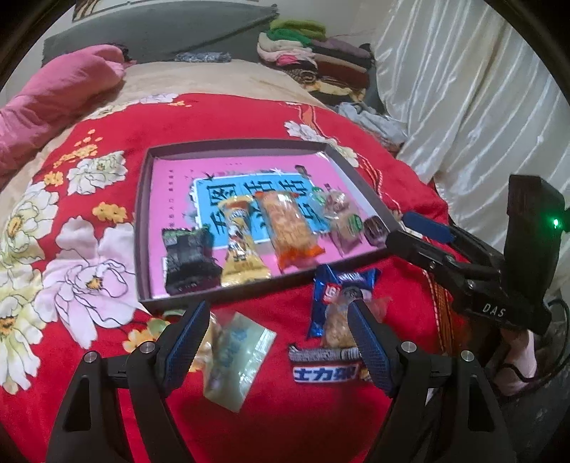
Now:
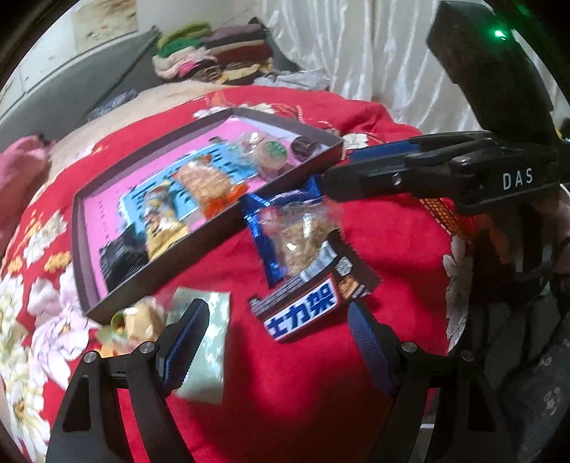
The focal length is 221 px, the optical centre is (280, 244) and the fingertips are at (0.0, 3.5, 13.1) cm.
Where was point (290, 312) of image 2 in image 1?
[318, 371]
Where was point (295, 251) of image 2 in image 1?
[343, 331]
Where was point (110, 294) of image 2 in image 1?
[175, 295]
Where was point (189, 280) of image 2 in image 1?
[247, 310]
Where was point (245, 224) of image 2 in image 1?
[310, 283]
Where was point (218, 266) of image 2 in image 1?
[274, 309]
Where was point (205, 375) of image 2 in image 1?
[232, 388]
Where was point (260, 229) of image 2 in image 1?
[322, 296]
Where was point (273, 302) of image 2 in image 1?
[310, 359]
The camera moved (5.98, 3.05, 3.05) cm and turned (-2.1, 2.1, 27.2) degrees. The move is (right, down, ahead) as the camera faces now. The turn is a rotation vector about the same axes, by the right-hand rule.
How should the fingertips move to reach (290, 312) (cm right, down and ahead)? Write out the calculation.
In image 1: (318, 371)
Lens distortion: too large to triangulate
Depth ≈ 12.5 cm
Right of the camera ≈ 0.6 cm
Down from the camera ≈ 4.0 cm
From the fingertips = (right, down, depth) - fingertips = (0.6, 4.0, 12.5) - (0.0, 3.5, 13.1) = (0.6, 0.5, -0.6) cm
Between the fingers? yes
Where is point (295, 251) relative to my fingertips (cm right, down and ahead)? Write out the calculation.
In image 1: (343, 331)
Lens distortion: too large to triangulate
Depth ≈ 13.7 cm
Right of the camera = (x - centre x) · depth / focal length = (295 - 280) · 13.7 / 221 = 0.9 cm
Down from the camera = (y - centre y) · depth / focal length = (251 - 244) · 13.7 / 221 = 0.4 cm
From the fingertips = (right, down, depth) - fingertips = (0.9, 0.4, 13.7) - (0.0, 3.5, 13.1) = (0.9, -3.1, 0.6) cm
Between the fingers? no
